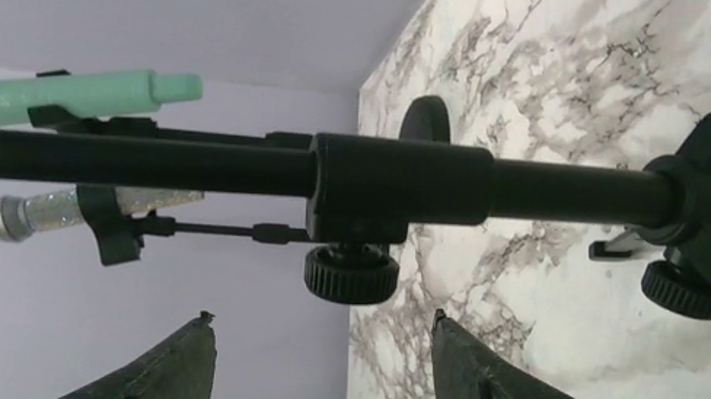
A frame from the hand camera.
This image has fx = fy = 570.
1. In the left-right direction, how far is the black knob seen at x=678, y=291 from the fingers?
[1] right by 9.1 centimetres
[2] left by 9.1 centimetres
[1] right by 9.1 centimetres
